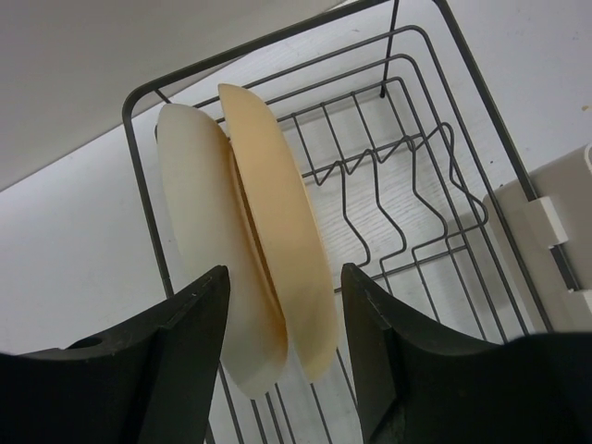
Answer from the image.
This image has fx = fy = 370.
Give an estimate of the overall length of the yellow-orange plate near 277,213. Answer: 14.7 centimeters
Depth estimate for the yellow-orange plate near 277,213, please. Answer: 15.8 centimeters
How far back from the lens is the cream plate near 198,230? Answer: 15.8 centimeters
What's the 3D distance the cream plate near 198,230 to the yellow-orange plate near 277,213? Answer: 3.5 centimeters
